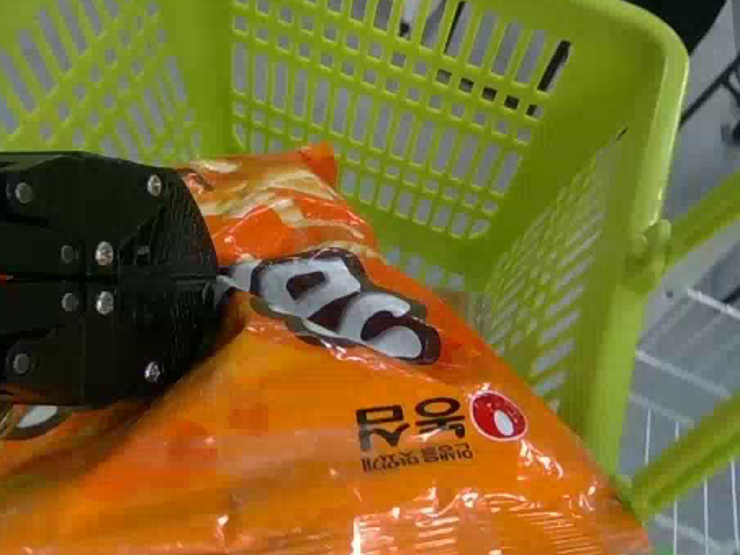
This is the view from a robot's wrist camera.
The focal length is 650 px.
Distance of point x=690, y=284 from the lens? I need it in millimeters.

400 millimeters

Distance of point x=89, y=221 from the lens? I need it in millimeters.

142 millimeters

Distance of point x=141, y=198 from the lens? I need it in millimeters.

157 millimeters

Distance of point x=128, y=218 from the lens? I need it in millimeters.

153 millimeters

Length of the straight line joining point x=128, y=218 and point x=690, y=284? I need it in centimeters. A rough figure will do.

36 centimeters

